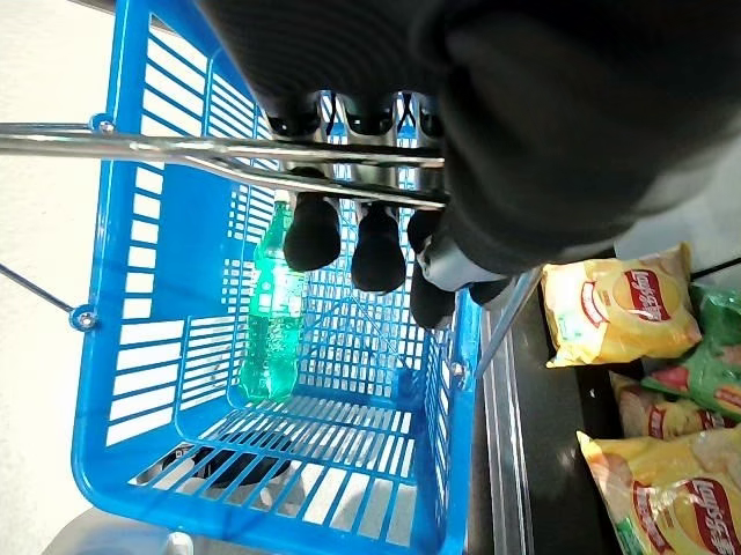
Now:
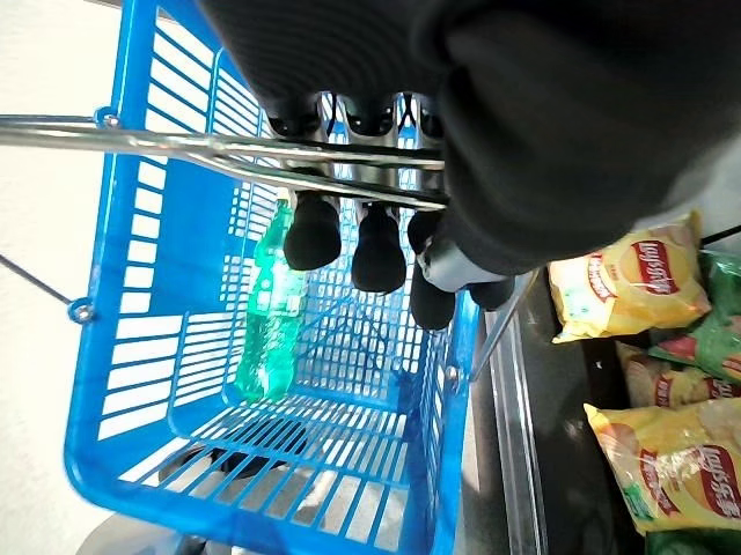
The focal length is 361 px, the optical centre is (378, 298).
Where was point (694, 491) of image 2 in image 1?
[688, 528]
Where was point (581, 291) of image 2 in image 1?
[575, 316]
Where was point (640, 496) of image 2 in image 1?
[633, 532]
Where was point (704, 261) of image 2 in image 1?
[695, 293]
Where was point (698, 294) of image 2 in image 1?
[689, 322]
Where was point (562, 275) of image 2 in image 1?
[556, 299]
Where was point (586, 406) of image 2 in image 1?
[579, 434]
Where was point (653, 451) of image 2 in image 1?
[646, 483]
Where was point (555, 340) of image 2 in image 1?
[548, 364]
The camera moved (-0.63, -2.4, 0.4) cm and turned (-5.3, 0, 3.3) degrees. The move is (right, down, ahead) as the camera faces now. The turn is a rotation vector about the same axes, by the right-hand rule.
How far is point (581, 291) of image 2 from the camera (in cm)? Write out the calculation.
In image 1: (575, 316)
Lens distortion: small
With the camera's turn undone = (575, 316) rotated by (5.3, 0, -3.3) degrees = (575, 271)
Parallax in y = 271 - 291 = -20 px
Pixels from centre = 271 - 298 = -27 px
Depth = (focal length * move down - pixels from centre * move ahead) / parallax = (361 * (-2.4) - (-27) * 0.4) / (-20) = (-866.4 - (-10.8)) / (-20) = -855.6 / (-20) = 42.8 cm
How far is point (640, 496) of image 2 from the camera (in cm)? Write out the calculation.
In image 1: (633, 532)
Lens distortion: small
With the camera's turn undone = (633, 532) rotated by (5.3, 0, -3.3) degrees = (631, 473)
Parallax in y = 473 - 496 = -23 px
Pixels from centre = 473 - 298 = 175 px
Depth = (focal length * move down - pixels from centre * move ahead) / parallax = (361 * (-2.4) - 175 * 0.4) / (-23) = (-866.4 - 70) / (-23) = -936.4 / (-23) = 40.7 cm
